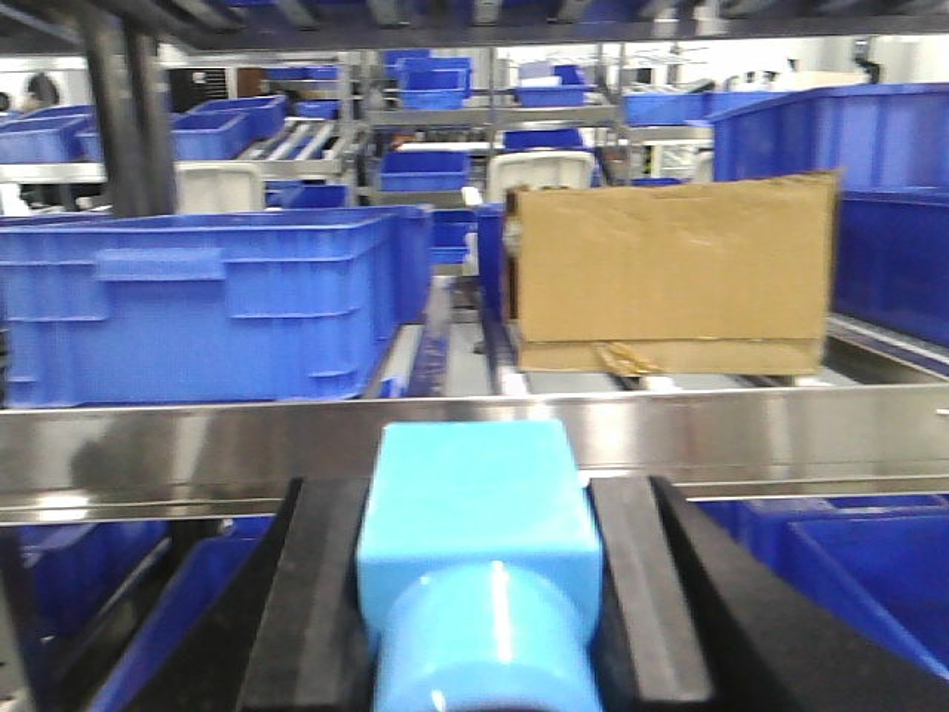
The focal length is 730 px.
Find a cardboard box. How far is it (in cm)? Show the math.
Position in the image: (703, 278)
Opposite edges: (519, 274), (829, 274)
Apparent span = 829 - 519 = 310 px
True span ≈ 29.8 cm
Depth = focal length * true span / apparent span = 730 * 29.8 / 310 = 70.2 cm
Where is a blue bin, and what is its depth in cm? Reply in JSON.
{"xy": [126, 678], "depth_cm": 112.0}
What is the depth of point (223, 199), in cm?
294.9
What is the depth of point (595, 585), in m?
0.087
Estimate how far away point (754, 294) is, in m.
0.713
